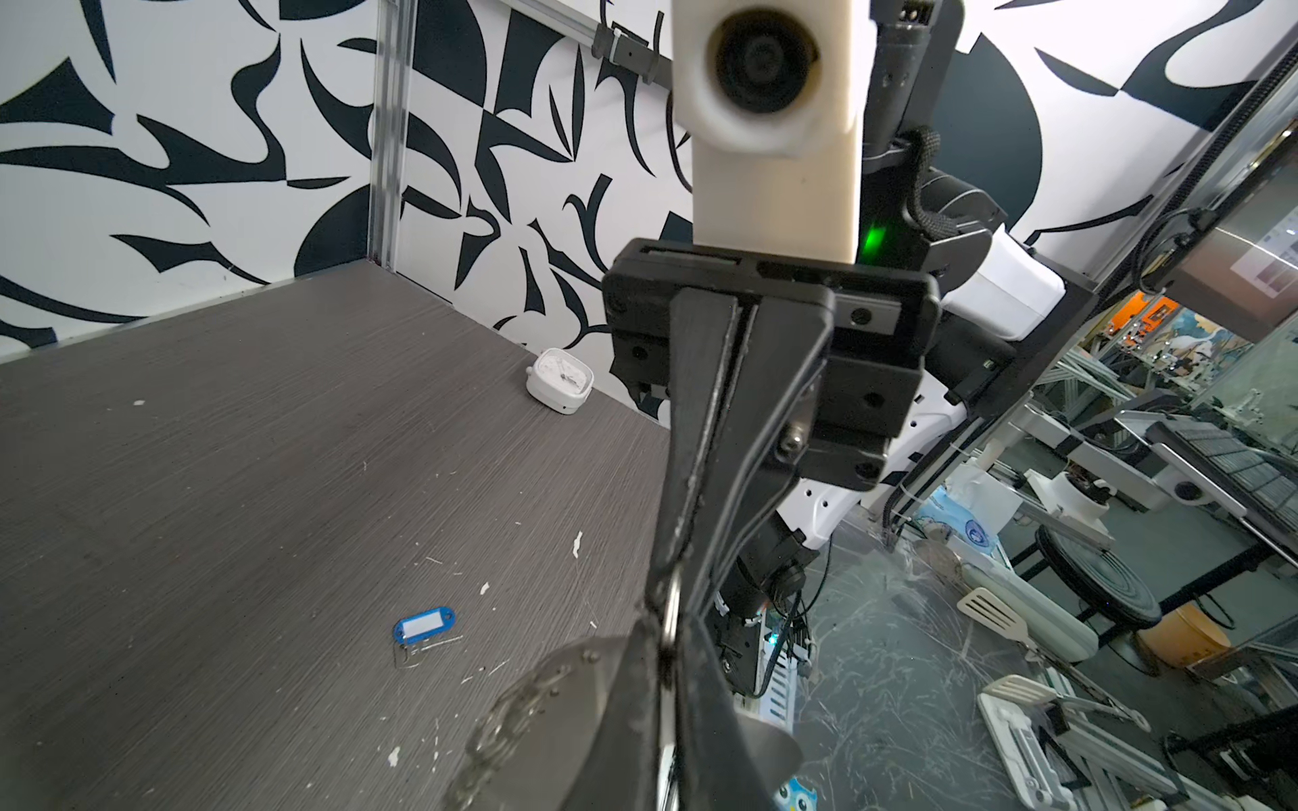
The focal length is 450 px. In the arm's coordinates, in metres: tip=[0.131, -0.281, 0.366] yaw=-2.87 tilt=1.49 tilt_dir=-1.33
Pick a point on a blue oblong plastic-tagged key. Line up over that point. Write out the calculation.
Blue oblong plastic-tagged key: pixel (430, 623)
Going straight down, the gripper lands: below the image
Error right in the image ≈ -0.089 m
Error up in the image ≈ 0.190 m
Image right, in the arm's axes = (cos(yaw), sin(yaw)) = (cos(-2.87), sin(-2.87)) = (-0.963, -0.268)
Image up, in the arm's axes = (-sin(yaw), cos(yaw)) = (0.268, -0.963)
Move = error right × image right + error up × image up = -0.089 × (-0.963, -0.268) + 0.190 × (0.268, -0.963) = (0.137, -0.159) m
Goal = tip + move = (0.131, -0.281) + (0.137, -0.159) = (0.268, -0.440) m
Distance to move = √(0.137² + (-0.159)²) = 0.210 m
Lined up before the move (within 0.02 m)? 0.210 ≥ 0.02, so no
